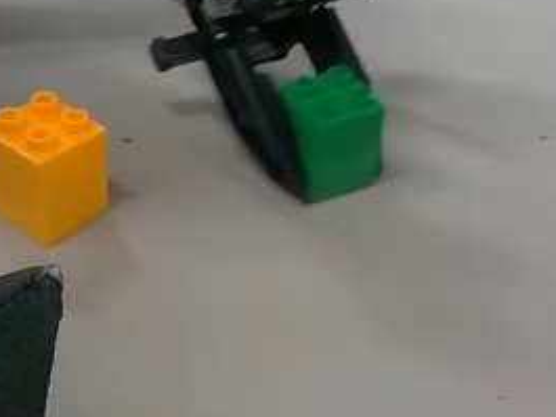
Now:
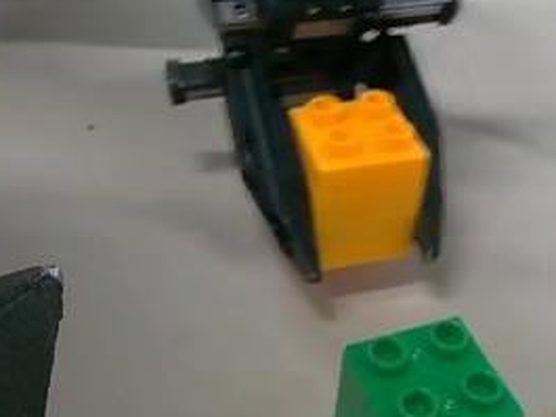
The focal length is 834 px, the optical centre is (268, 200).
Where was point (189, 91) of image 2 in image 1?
moved
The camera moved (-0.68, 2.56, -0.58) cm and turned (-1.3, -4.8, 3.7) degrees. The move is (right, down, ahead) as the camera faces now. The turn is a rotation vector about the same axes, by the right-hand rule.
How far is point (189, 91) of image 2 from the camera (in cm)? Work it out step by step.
In image 1: it moved, so can't triangulate
Depth ~ 26.7 cm
